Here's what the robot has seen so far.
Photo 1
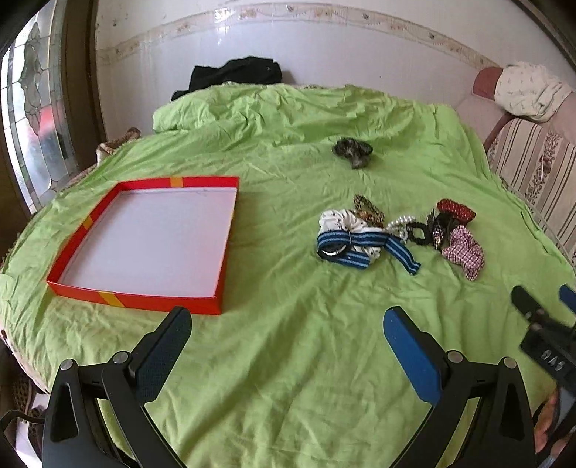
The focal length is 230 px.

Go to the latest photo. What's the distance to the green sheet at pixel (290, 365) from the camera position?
About 17.2 cm.
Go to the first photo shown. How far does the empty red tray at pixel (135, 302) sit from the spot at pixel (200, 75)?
About 82.6 cm.
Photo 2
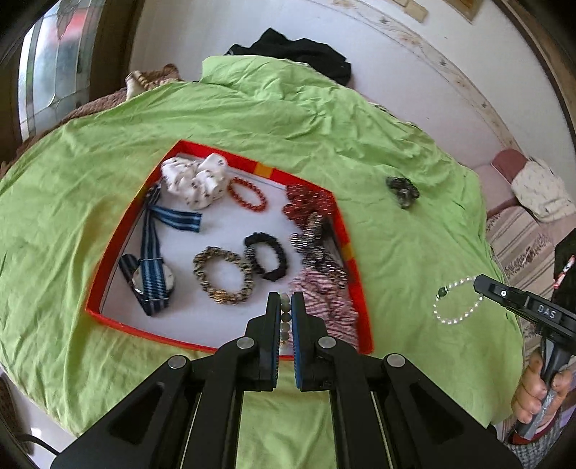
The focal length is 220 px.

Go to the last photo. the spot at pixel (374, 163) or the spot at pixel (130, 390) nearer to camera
The spot at pixel (130, 390).
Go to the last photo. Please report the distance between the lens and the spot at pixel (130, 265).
About 16.9 cm.
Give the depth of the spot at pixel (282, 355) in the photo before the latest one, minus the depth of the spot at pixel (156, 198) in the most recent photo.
-3.6 cm.
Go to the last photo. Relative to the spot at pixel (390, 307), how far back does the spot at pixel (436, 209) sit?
About 32.0 cm.
